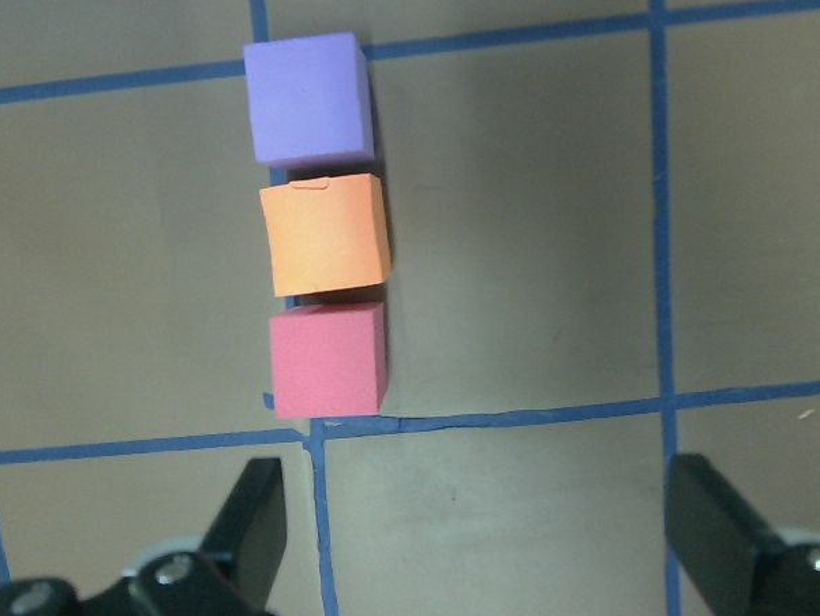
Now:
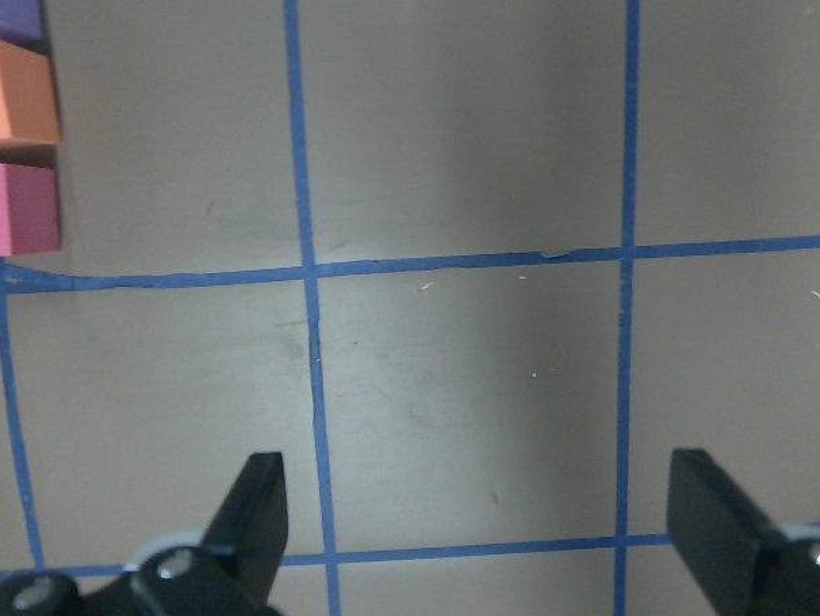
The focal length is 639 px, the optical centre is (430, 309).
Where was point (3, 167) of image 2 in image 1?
[371, 313]
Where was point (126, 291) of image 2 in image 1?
[458, 432]
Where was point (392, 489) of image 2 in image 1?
out of view
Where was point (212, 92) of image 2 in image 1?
[565, 208]
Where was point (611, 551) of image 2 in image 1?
out of view
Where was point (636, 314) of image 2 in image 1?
out of view
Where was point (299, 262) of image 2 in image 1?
[657, 393]
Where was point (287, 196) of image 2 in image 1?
[646, 319]
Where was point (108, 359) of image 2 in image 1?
[434, 507]
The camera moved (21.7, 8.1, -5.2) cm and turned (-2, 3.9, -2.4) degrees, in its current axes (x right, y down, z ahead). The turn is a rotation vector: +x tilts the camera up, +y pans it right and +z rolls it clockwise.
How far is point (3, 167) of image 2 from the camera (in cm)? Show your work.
In image 1: (371, 313)
Lens distortion: small
Without the rotation = (371, 313) rotated by (2, -3.9, 2.4) degrees = (327, 287)
Parallax in x = 327 - 3 = 324 px
Pixels from centre = 327 - 430 = -103 px
Depth = (focal length * move right - pixels from centre * move ahead) / parallax = (639 * 21.7 - (-103) * (-5.2)) / 324 = (13866.3 - 535.6) / 324 = 13330.7 / 324 = 41.1 cm
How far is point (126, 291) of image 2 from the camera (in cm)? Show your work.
In image 1: (458, 432)
Lens distortion: small
Without the rotation = (458, 432) rotated by (2, -3.9, 2.4) degrees = (410, 409)
Parallax in x = 410 - 126 = 284 px
Pixels from centre = 410 - 430 = -20 px
Depth = (focal length * move right - pixels from centre * move ahead) / parallax = (639 * 21.7 - (-20) * (-5.2)) / 284 = (13866.3 - 104) / 284 = 13762.3 / 284 = 48.5 cm
